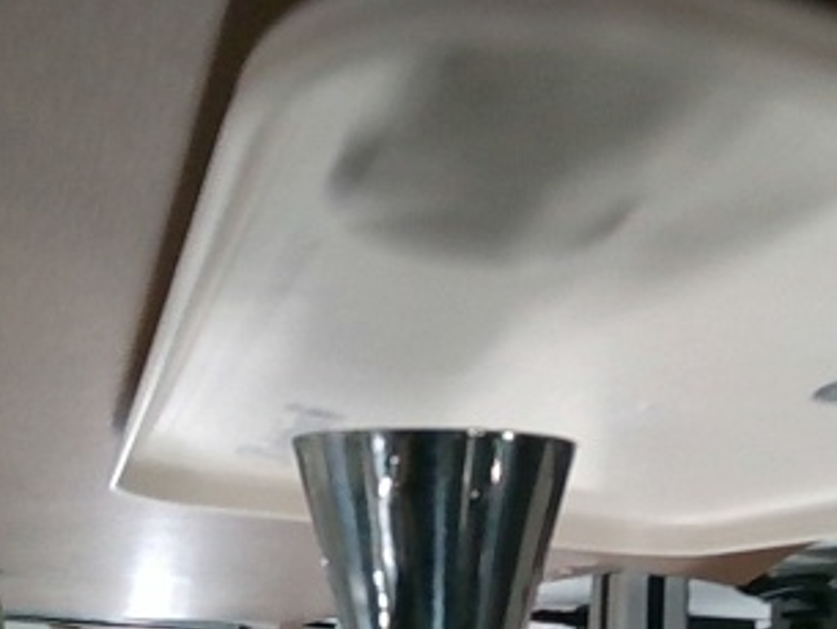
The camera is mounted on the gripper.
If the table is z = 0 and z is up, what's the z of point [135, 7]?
0.0 cm

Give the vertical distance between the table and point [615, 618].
3.0 cm

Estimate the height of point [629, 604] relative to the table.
2.3 cm

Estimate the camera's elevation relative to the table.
6.6 cm

